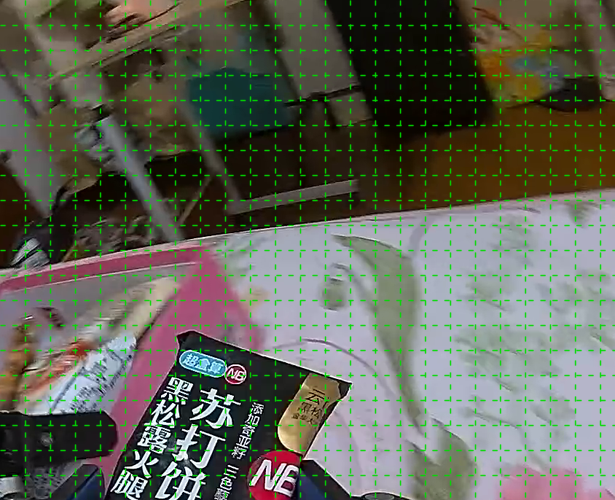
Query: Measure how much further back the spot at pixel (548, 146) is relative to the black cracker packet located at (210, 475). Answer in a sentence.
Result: The spot at pixel (548, 146) sits deeper in the scene than the black cracker packet located at (210, 475), by 1.3 m.
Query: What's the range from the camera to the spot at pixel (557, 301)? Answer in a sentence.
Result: The z-distance from the camera to the spot at pixel (557, 301) is 0.4 m.
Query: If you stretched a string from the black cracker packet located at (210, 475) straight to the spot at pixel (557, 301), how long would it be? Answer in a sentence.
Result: Going straight from the black cracker packet located at (210, 475) to the spot at pixel (557, 301) covers 0.3 m.
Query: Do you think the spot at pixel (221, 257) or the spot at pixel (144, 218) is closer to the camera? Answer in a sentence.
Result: In the comparison between the spot at pixel (221, 257) and the spot at pixel (144, 218), the closer to the camera is the spot at pixel (221, 257).
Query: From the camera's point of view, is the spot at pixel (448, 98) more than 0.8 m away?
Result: yep
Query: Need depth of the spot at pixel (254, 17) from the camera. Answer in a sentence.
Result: The range from the camera to the spot at pixel (254, 17) is 1.6 m.
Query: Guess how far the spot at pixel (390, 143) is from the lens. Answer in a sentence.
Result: Seen from the camera, the spot at pixel (390, 143) lies at a depth of 1.7 m.
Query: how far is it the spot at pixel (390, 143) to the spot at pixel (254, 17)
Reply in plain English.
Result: Straight-line distance, the spot at pixel (390, 143) to the spot at pixel (254, 17): 0.6 m.
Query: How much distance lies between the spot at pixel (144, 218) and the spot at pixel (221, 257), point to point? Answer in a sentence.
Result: The estimated distance from the spot at pixel (221, 257) to the spot at pixel (144, 218) is 1.1 m.
